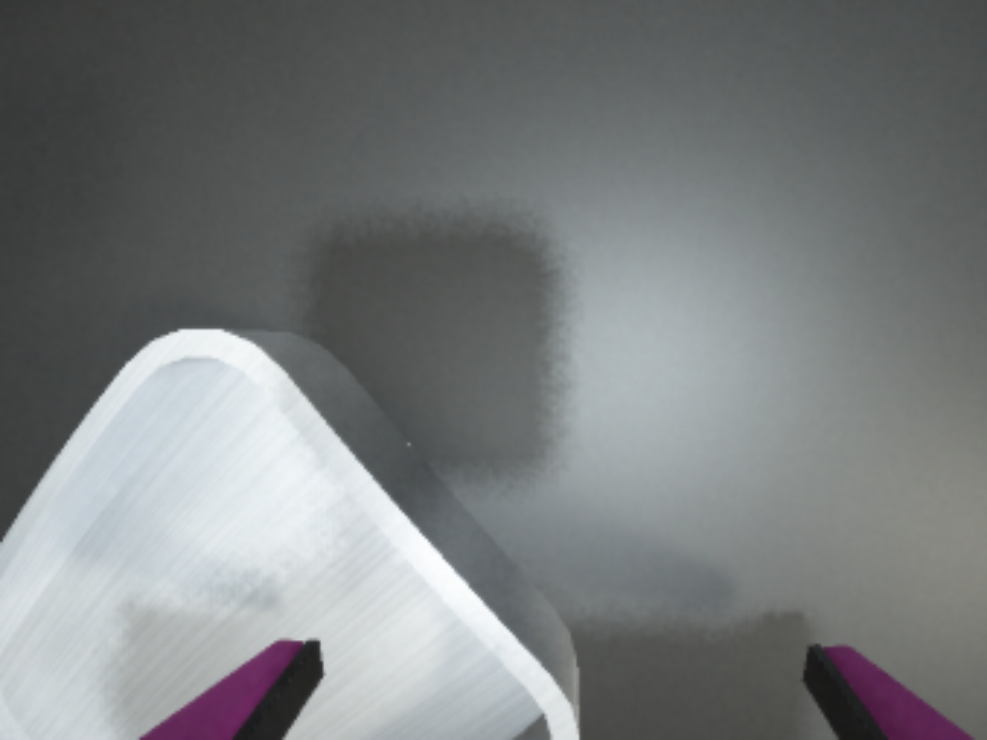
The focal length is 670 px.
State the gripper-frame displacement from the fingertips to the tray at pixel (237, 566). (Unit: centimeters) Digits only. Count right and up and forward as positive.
[-6.9, 1.1, 1.8]
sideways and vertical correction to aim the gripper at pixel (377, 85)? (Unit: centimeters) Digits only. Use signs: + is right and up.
[-3.8, 10.9]
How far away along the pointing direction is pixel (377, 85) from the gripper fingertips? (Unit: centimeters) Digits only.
2.5
